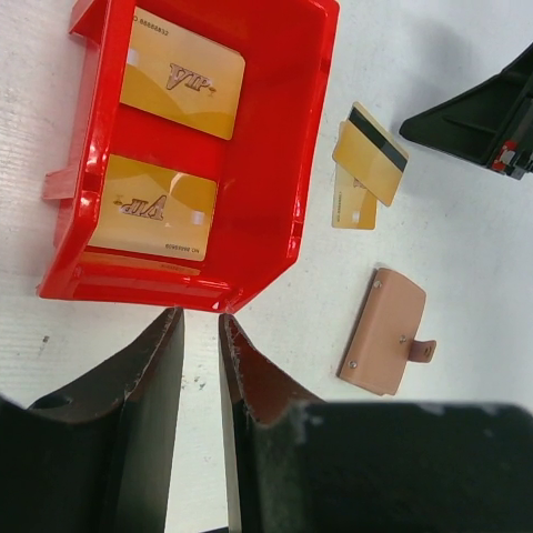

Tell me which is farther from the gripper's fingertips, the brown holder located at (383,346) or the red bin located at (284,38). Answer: The brown holder.
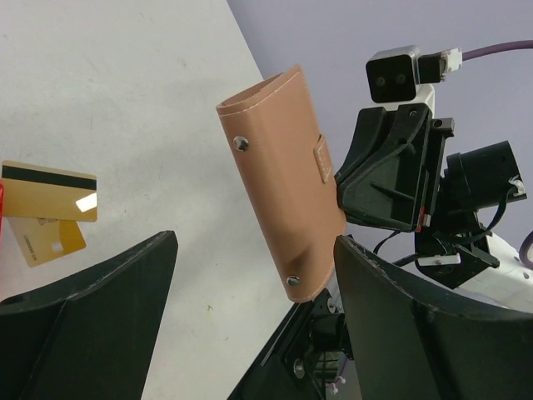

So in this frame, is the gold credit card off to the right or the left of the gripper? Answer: Left.
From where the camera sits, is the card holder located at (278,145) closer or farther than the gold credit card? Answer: Closer.
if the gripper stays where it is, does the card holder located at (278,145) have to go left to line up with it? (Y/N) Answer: Y.
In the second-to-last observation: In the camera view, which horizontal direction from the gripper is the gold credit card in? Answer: Left.
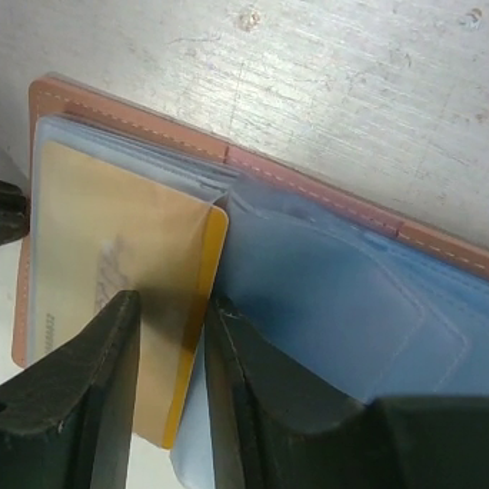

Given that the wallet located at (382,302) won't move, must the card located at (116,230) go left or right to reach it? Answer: Right.
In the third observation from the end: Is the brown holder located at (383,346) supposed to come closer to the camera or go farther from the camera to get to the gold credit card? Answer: Closer.
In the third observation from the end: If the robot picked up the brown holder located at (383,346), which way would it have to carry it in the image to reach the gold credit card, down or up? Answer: Up.
